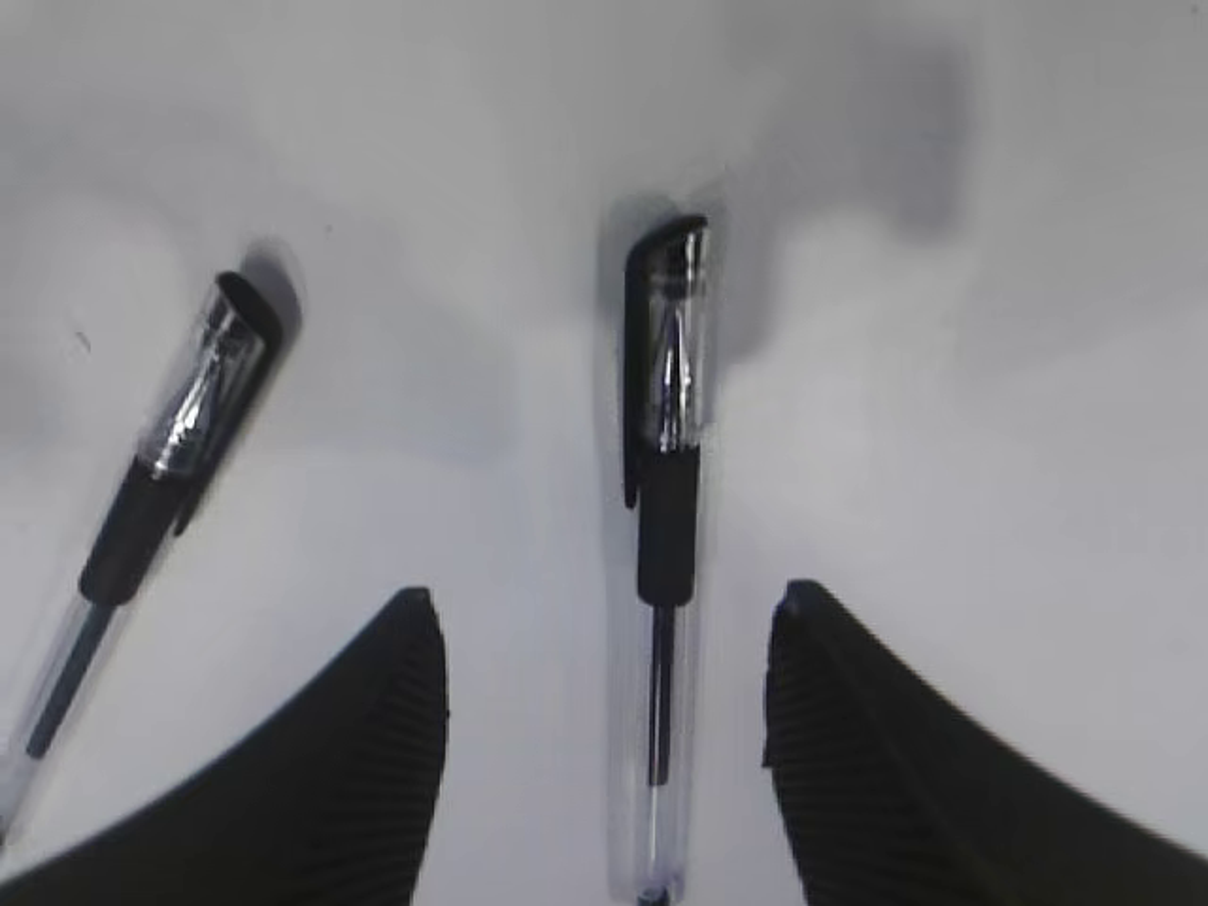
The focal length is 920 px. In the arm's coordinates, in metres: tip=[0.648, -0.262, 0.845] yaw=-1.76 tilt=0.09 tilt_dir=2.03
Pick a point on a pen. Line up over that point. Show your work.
Pen: at (233, 348)
Going straight down, the gripper lands at: (613, 444)
Offset right in the picture ~ -0.063 m
Offset up in the picture ~ 0.016 m
Picture right, in the arm's axes = (cos(yaw), sin(yaw)) = (cos(-1.76), sin(-1.76)) = (-0.188, -0.982)
Picture up, in the arm's axes = (-sin(yaw), cos(yaw)) = (0.982, -0.188)
Move = offset right * picture right + offset up * picture up = -0.063 * (-0.188, -0.982) + 0.016 * (0.982, -0.188) = (0.028, 0.059) m
Goal = tip + move = (0.648, -0.262) + (0.028, 0.059) = (0.676, -0.203) m
Distance to move = sqrt(0.028**2 + 0.059**2) = 0.065 m
Lined up to begin with (within 0.02 m)? 0.065 >= 0.02, so no
